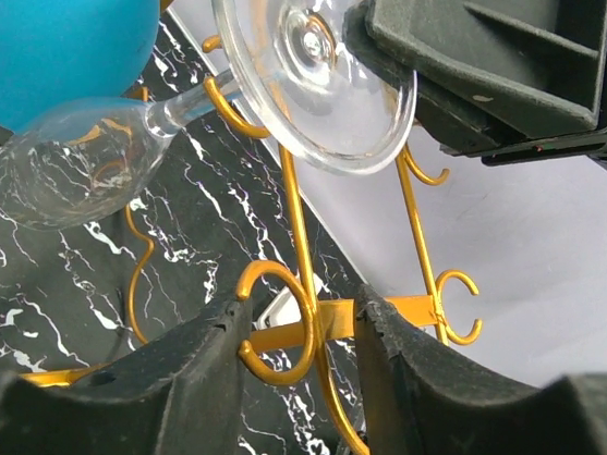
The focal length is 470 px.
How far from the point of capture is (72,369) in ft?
1.284

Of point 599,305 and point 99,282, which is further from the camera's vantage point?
point 599,305

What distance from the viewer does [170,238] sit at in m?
0.514

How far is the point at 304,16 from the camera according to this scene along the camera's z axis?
0.113 metres

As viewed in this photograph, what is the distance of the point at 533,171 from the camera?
0.599 m

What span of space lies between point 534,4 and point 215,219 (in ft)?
1.508

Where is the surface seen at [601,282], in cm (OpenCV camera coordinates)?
(42.2, 7.8, 65.8)

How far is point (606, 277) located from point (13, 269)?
2.347ft

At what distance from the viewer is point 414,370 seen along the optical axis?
75 mm

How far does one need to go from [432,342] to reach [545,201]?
1.987 feet

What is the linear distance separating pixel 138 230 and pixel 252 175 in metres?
0.198

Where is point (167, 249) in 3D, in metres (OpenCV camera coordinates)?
(-0.146, 0.024, 0.506)

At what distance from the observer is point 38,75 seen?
0.728 ft

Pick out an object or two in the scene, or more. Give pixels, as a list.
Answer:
- wine glass rack (404, 307)

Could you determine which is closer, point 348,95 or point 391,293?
point 348,95

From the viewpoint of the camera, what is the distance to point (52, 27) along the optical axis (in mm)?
212

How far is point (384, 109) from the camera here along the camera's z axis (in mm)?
126
